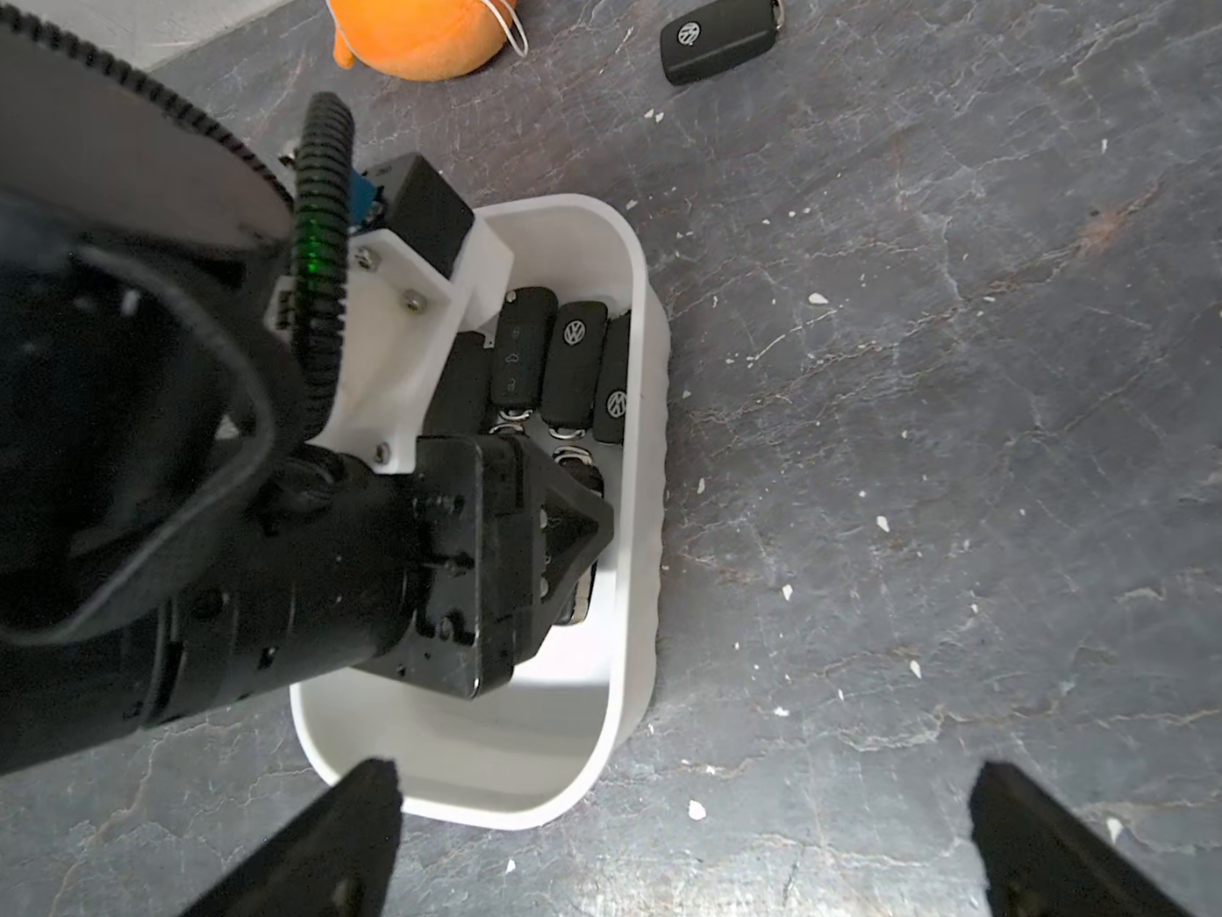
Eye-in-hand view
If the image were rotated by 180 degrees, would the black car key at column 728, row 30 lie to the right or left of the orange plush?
left
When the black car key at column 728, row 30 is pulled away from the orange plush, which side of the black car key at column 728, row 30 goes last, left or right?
left
